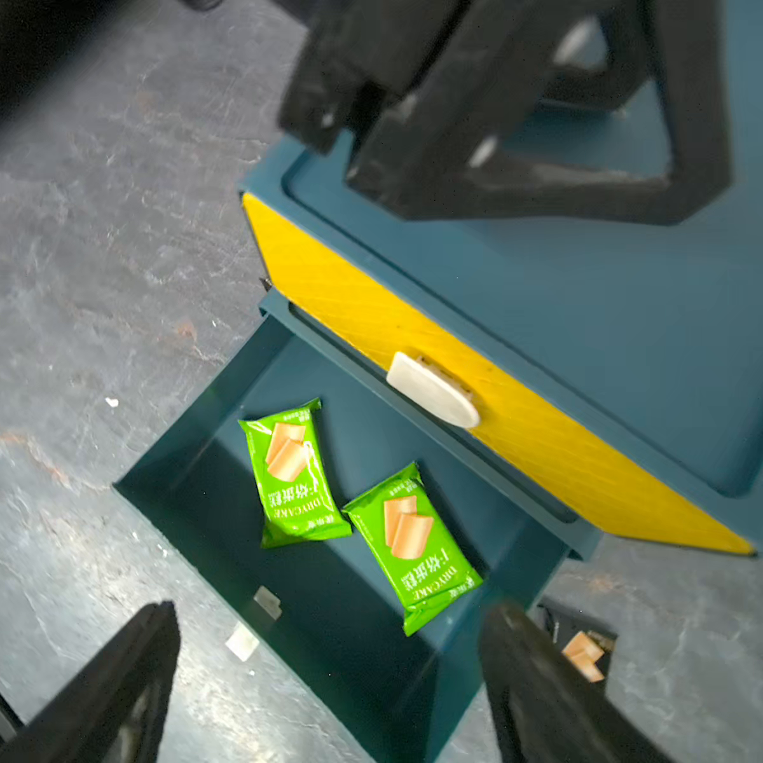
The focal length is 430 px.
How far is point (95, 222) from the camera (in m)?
0.41
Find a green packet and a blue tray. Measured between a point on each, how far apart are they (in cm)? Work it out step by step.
Green packet: at (393, 515), depth ≈ 29.2 cm
Blue tray: at (686, 335), depth ≈ 12.9 cm
Difference in the image plane ≈ 11.8 cm
Depth difference = 29.2 - 12.9 = 16.3 cm
Total distance = sqrt(difference in the image plane^2 + depth difference^2) = sqrt(11.8^2 + 16.3^2) = 20.1 cm
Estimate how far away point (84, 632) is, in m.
0.32
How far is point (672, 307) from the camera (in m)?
0.13
